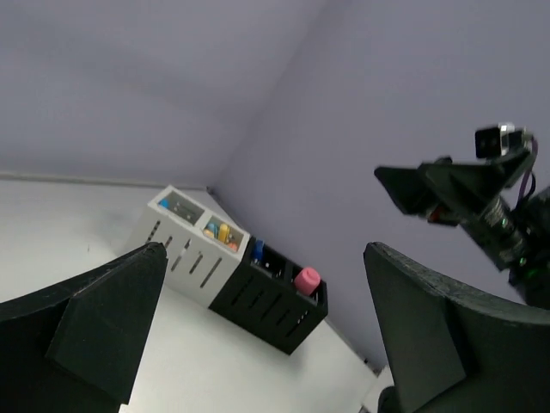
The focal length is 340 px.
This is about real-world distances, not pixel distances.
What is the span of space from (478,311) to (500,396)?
0.02 meters

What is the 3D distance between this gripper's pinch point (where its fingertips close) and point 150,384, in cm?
41.4

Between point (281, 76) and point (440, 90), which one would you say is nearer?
point (440, 90)

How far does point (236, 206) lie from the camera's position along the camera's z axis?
1.07 meters

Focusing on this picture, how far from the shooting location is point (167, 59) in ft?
2.31

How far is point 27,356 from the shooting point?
0.226 feet

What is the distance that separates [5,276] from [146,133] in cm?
43.8

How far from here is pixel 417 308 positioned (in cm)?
9.6

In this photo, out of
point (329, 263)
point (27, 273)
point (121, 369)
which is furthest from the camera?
point (329, 263)

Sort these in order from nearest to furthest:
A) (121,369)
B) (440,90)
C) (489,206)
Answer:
(121,369), (489,206), (440,90)

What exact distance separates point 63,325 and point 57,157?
0.73 meters

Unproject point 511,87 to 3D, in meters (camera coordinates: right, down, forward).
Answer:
(0.481, -0.255, 0.683)

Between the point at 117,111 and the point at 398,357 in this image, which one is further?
the point at 117,111

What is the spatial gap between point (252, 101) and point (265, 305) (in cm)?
60.7

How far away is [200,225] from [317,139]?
0.46m

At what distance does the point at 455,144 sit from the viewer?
739 millimetres

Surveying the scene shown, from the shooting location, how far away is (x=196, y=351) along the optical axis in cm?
54.3

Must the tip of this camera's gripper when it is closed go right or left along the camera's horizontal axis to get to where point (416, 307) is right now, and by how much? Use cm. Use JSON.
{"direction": "right", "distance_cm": 4.6}

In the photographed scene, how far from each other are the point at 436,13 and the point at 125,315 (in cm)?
90.6

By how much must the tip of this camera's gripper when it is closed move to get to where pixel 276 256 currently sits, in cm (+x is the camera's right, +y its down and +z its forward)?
(0.3, 7.5, 53.3)

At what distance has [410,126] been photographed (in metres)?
0.79

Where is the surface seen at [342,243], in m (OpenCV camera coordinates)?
(0.171, 0.085, 0.885)

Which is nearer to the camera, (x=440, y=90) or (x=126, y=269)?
(x=126, y=269)

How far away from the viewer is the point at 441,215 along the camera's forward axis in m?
0.41

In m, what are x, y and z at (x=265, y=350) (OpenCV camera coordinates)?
(-0.022, 0.264, 0.637)

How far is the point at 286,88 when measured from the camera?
0.97 meters

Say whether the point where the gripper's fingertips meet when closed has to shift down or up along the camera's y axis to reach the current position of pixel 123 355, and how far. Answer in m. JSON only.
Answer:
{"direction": "down", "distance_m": 0.031}
